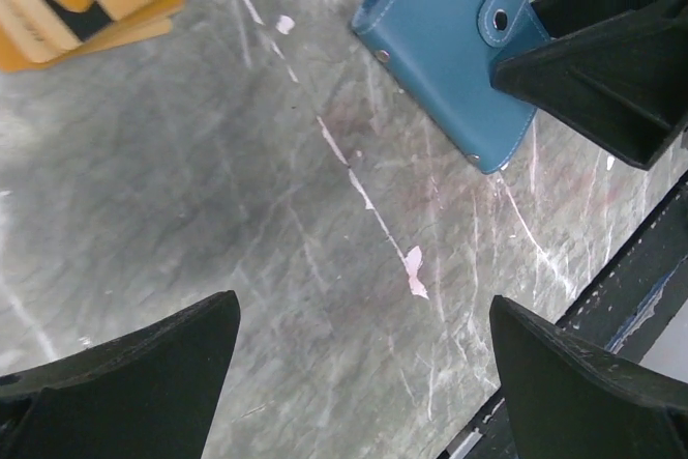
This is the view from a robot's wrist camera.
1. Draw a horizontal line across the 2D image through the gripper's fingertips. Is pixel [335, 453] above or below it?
below
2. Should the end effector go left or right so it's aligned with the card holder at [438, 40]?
right
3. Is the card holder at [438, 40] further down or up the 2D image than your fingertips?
up
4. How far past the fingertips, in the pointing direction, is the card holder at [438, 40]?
11.6 centimetres
